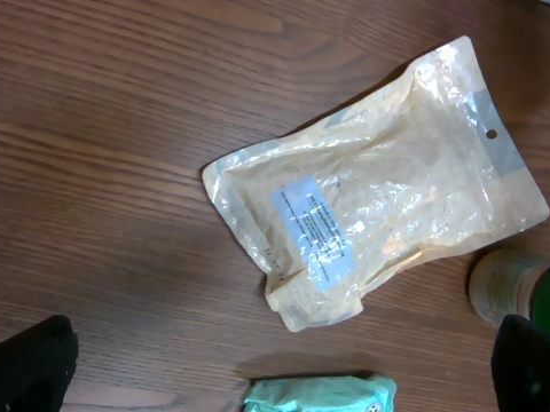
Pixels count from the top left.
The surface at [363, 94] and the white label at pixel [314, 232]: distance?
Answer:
I'd say 119 millimeters.
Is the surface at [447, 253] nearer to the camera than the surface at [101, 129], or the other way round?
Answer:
The surface at [101, 129] is in front.
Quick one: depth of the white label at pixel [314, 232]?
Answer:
That's 256 millimeters.
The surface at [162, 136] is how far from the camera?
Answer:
Close to 256 millimeters.
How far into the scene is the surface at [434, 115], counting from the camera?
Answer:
Maybe 288 millimeters.
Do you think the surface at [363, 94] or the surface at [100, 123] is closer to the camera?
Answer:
The surface at [100, 123] sits closer.
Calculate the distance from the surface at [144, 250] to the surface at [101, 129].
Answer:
Close to 87 millimeters.
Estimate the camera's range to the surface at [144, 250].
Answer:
257 millimeters or so.
